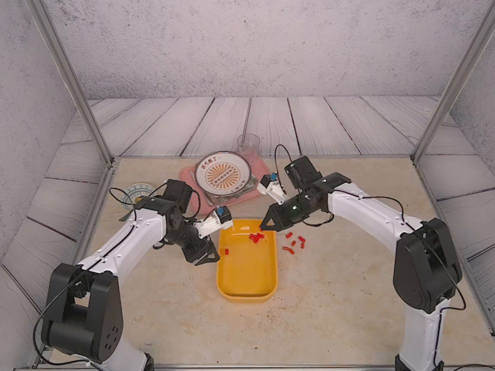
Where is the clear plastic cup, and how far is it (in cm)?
(248, 144), 122.1 cm
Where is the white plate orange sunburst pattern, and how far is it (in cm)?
(223, 173), 116.3 cm
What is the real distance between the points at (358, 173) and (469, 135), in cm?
35.1
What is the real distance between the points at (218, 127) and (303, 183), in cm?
52.5
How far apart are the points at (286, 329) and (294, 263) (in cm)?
18.8
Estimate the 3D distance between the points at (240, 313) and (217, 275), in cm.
11.7
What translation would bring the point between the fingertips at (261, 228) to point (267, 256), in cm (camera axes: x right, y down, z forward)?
2.2, 9.5, 7.7
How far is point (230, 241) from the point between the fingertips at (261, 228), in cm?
16.0
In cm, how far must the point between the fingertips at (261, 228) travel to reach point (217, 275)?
17.0
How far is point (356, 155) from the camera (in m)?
1.271
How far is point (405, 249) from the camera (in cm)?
50.1
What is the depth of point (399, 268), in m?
0.526
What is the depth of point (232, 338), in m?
0.825
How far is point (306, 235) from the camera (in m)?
1.019
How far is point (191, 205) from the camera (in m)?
1.082
